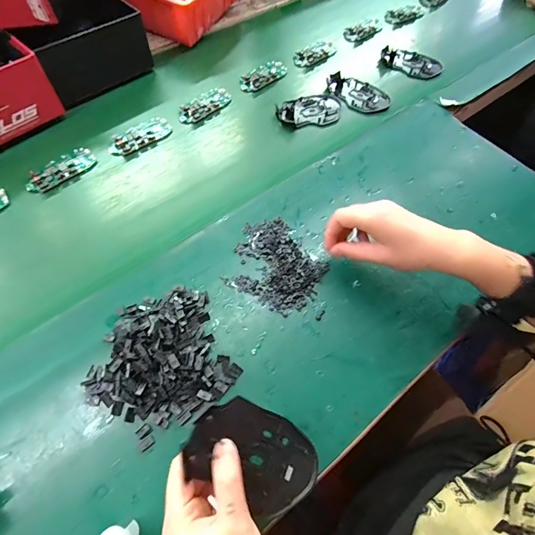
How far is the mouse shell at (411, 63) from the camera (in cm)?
65.4
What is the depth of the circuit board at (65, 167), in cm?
49.3
